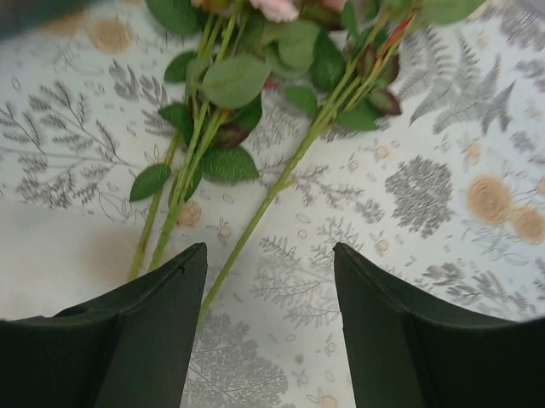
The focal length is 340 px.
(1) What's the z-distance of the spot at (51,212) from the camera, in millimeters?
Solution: 220 mm.
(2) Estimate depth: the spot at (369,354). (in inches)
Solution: 3.8 in.
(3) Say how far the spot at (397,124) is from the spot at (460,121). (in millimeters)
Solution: 57 mm.
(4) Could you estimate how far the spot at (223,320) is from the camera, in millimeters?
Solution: 227 mm.
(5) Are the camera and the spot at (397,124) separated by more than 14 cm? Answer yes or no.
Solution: Yes.
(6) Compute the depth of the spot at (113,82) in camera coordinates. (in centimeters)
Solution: 23.8 cm.
